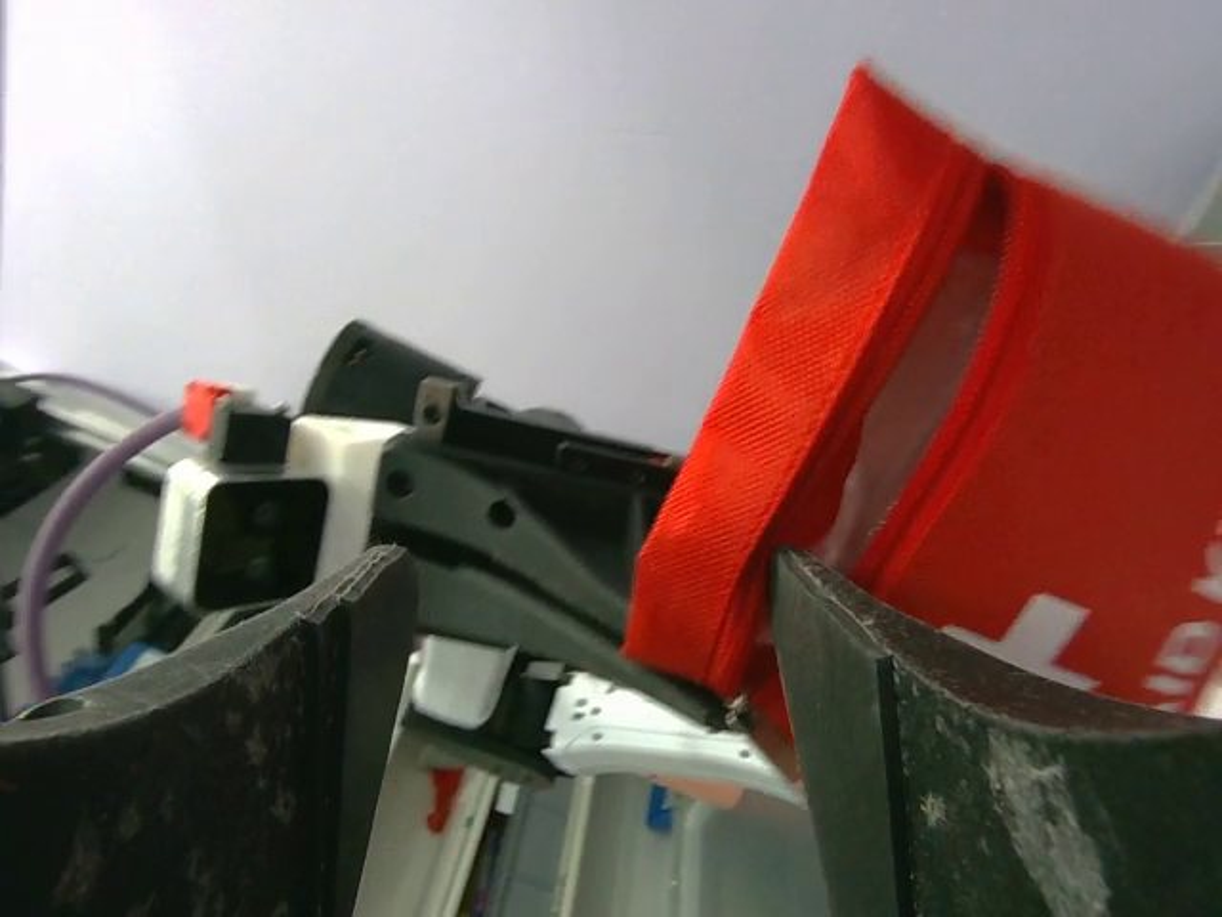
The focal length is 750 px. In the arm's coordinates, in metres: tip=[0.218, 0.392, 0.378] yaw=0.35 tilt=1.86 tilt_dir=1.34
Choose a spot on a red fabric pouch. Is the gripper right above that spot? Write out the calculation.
Red fabric pouch: at (965, 405)
Where the gripper would land: (670, 602)
Error right in the picture: about 0.060 m
Error up in the picture: about -0.018 m, ignoring height (the point only appears above the landing spot because of the viewpoint)
Picture right, in the arm's axes = (cos(yaw), sin(yaw)) = (cos(0.35), sin(0.35)) = (0.939, 0.343)
Picture up, in the arm's axes = (-sin(yaw), cos(yaw)) = (-0.343, 0.939)
Move = error right * picture right + error up * picture up = 0.060 * (0.939, 0.343) + (-0.018) * (-0.343, 0.939) = (0.063, 0.004) m
Target = tip + move = (0.218, 0.392) + (0.063, 0.004) = (0.281, 0.396) m
Distance to move = sqrt(0.063^2 + 0.004^2) = 0.063 m
Lined up (within 0.02 m)? 0.063 >= 0.02, so no
